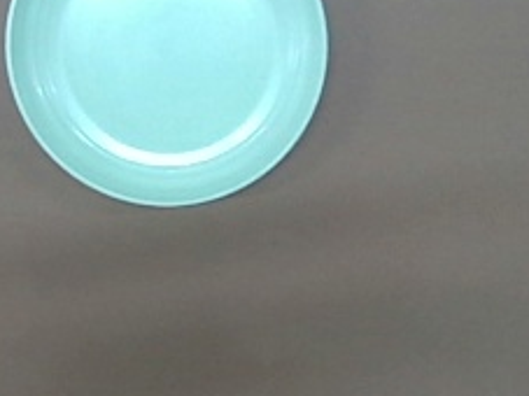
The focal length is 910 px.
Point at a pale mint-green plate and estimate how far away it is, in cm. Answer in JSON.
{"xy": [166, 15], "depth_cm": 56.7}
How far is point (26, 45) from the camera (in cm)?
56.0
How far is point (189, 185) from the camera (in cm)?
56.8
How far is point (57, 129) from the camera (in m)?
0.566
